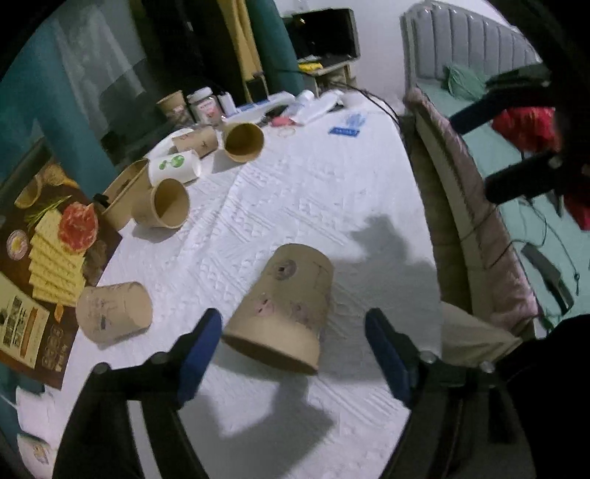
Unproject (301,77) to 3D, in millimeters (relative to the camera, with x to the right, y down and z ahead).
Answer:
(48, -842, 854)

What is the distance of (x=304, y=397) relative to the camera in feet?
0.504

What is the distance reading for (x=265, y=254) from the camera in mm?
245

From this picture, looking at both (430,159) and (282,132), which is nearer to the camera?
(282,132)

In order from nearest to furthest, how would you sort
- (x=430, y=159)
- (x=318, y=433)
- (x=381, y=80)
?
(x=318, y=433) → (x=430, y=159) → (x=381, y=80)

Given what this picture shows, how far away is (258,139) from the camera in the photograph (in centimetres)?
35.6

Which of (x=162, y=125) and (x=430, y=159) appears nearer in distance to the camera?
(x=162, y=125)

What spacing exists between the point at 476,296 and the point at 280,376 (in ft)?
2.715

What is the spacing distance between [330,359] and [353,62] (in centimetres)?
174.3

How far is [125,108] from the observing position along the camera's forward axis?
2.589 ft

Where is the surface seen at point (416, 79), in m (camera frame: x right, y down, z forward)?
(1.097, -1.524, 1.333)

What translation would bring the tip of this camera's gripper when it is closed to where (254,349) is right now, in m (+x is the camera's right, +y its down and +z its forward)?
(-0.029, 0.040, 0.032)

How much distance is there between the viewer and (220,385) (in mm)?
170

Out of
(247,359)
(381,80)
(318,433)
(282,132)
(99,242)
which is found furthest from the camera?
(381,80)

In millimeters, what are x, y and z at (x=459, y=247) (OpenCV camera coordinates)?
(805, -20, 871)

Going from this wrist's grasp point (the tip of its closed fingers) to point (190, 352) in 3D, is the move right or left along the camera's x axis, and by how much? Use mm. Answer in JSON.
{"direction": "left", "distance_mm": 40}

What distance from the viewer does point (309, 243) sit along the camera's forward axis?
9.47 inches

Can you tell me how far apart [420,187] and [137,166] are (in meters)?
1.371

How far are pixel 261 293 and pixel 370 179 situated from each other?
0.216 m

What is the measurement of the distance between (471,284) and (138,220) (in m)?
1.031

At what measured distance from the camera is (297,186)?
0.980 feet

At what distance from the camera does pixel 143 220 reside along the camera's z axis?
28.3cm

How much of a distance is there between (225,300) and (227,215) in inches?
4.87

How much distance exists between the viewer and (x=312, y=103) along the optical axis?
0.439m

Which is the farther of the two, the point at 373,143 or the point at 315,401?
the point at 373,143

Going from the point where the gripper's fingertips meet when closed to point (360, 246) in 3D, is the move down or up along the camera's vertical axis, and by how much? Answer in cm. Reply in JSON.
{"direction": "up", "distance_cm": 4.0}

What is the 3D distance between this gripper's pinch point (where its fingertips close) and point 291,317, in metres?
0.010
